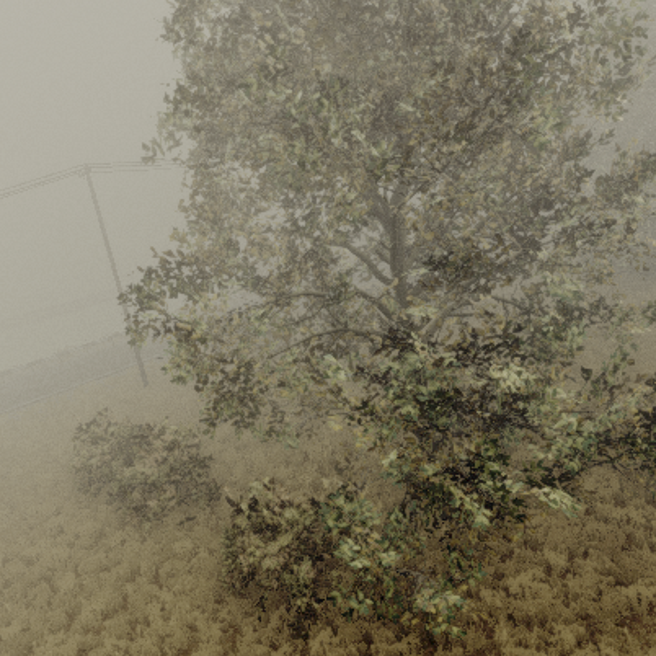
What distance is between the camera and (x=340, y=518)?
9999mm

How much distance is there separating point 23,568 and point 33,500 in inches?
153

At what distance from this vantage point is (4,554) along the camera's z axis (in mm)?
15409

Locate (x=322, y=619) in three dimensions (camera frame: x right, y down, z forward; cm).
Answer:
(-24, 628, 1170)

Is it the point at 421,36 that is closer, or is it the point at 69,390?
the point at 421,36

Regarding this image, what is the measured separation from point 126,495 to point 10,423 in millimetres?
15250

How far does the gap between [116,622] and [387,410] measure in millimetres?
8619

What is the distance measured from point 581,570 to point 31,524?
16.1 m

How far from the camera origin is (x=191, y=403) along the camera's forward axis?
24237mm

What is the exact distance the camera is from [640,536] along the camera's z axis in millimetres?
12664

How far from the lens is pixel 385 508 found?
15.0m

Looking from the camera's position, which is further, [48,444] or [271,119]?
[48,444]

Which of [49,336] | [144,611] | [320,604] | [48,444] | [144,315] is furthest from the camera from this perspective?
[49,336]

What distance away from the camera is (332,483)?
1634 centimetres

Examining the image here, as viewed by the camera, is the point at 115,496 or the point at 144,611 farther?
the point at 115,496

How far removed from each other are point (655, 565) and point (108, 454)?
14756 mm

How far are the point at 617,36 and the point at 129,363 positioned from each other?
30844mm

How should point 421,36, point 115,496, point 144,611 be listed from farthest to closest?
point 115,496 → point 144,611 → point 421,36

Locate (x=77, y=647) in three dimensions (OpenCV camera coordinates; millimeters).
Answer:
(-5856, 7352, 11726)

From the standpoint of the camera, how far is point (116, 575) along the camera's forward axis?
13357mm

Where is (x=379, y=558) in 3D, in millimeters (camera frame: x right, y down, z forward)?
(818, 4119, 9793)

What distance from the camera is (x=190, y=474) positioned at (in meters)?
15.1

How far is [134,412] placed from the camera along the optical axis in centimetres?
2438
